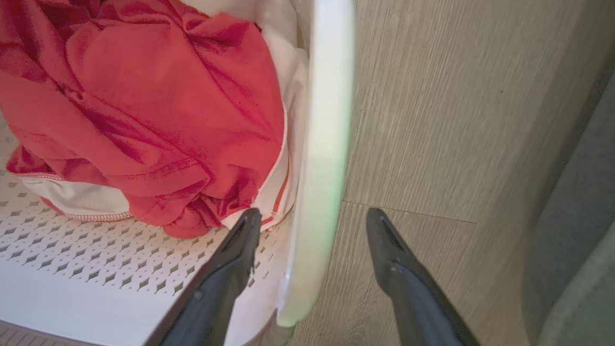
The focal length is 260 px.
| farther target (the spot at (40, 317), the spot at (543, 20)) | the spot at (543, 20) |
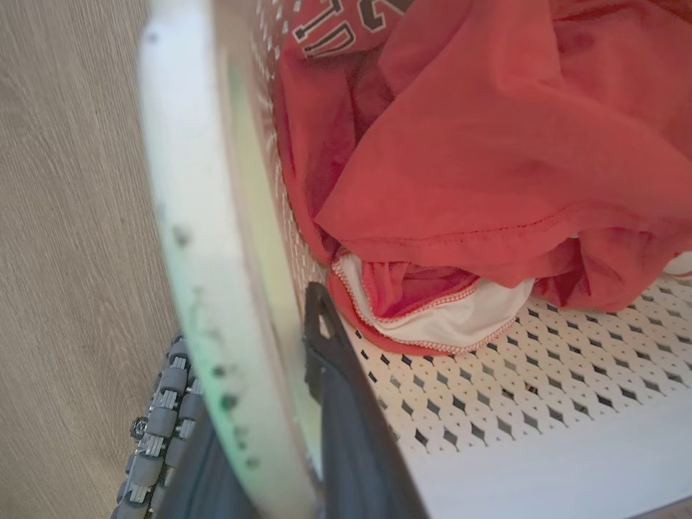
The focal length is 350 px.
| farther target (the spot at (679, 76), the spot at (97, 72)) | the spot at (97, 72) |
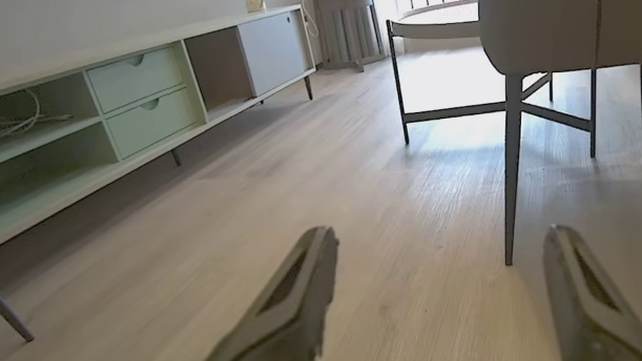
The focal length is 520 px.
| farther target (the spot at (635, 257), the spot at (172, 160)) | the spot at (172, 160) |
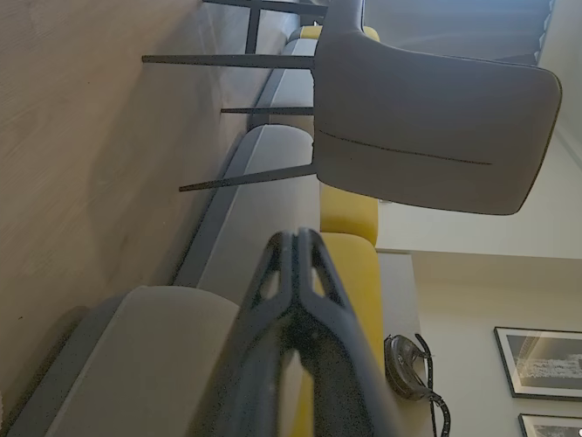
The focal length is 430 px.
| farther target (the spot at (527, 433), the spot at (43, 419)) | the spot at (527, 433) |
